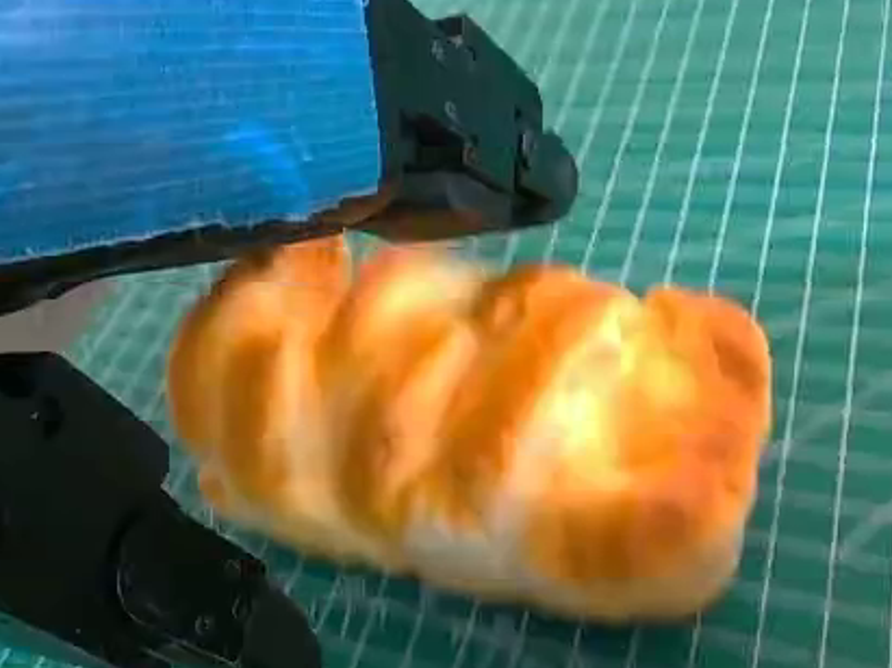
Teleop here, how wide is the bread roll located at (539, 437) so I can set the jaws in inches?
The width across the bread roll located at (539, 437) works out to 2.1 inches.
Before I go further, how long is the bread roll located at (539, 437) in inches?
Judging from the image, the bread roll located at (539, 437) is about 4.1 inches long.
